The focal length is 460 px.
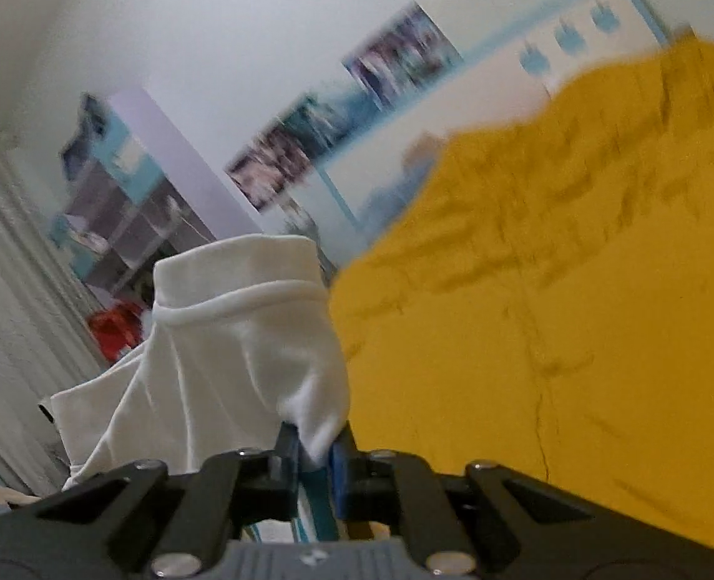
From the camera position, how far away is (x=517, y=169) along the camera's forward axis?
1.253 meters

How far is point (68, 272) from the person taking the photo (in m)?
2.815

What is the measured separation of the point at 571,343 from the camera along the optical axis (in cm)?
57.4

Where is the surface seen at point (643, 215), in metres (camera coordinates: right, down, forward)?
(0.503, -0.137, 0.706)

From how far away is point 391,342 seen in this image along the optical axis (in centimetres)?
102.1

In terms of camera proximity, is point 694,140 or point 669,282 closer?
point 669,282

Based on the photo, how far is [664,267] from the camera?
554 millimetres

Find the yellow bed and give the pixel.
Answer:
(602, 306)

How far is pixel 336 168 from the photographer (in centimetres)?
204.6

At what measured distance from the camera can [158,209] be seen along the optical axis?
228.9 centimetres

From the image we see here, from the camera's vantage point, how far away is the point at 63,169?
8.338 ft

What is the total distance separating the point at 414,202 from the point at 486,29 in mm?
785

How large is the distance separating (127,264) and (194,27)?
1.491 m

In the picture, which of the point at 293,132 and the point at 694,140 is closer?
the point at 694,140

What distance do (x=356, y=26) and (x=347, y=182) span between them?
695mm

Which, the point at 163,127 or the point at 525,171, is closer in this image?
the point at 525,171

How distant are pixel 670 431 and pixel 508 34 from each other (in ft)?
5.217

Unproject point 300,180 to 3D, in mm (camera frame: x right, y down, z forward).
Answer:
(-261, -520, 2178)
